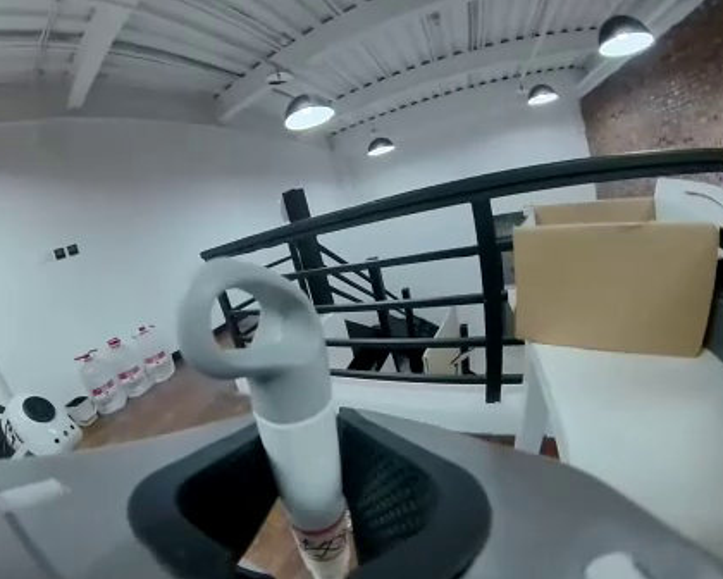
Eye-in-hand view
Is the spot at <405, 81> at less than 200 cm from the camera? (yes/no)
No.
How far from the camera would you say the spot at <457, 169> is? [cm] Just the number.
529.5
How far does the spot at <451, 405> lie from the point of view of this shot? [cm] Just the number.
108.6
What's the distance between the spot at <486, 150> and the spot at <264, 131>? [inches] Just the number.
173.9
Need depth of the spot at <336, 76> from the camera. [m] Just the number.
3.151
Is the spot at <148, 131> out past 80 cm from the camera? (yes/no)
Yes.
